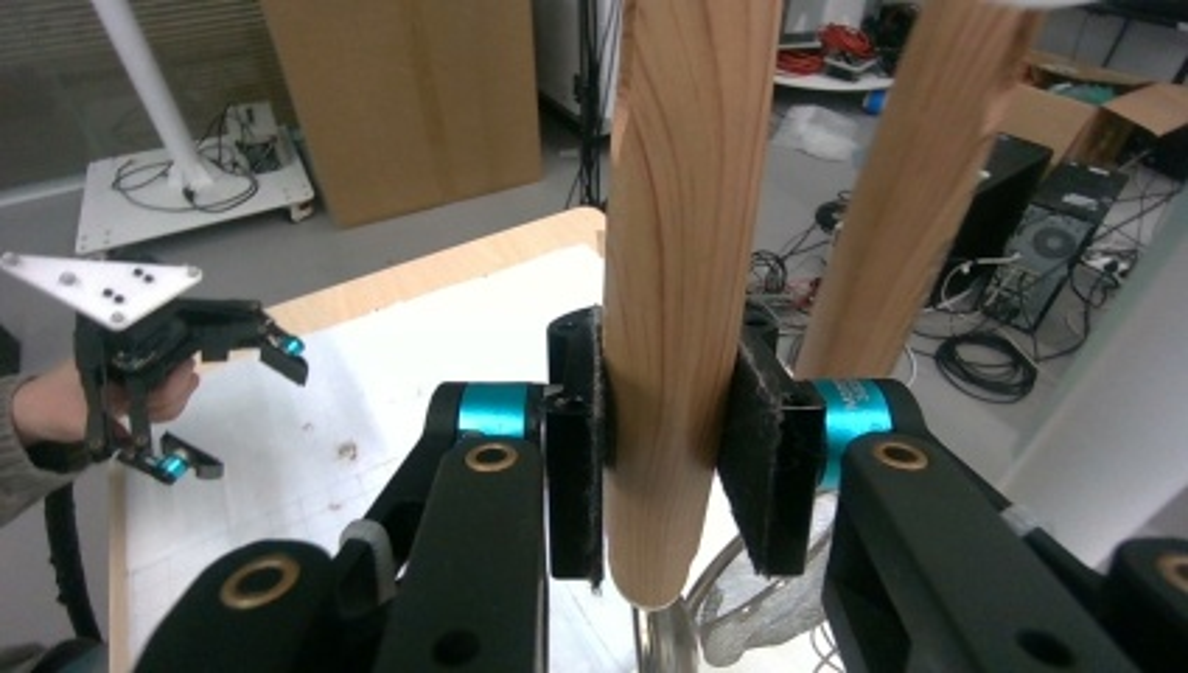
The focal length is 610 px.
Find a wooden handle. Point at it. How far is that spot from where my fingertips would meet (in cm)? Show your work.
Where the fingertips would meet: at (642, 370), depth ≈ 11.2 cm
Wooden handle: at (699, 43), depth ≈ 6.7 cm
Forward = object depth - fingertip depth = 6.7 - 11.2 = -4.5 cm
Right of the fingertips ≈ 0.3 cm
Down from the fingertips ≈ -3.9 cm
Distance = sqrt(forward^2 + right^2 + down^2) = sqrt((-4.5)^2 + 0.3^2 + (-3.9)^2) = 6.0 cm
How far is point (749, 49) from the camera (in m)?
0.068
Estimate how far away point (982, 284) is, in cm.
157.0
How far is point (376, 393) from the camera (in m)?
0.577
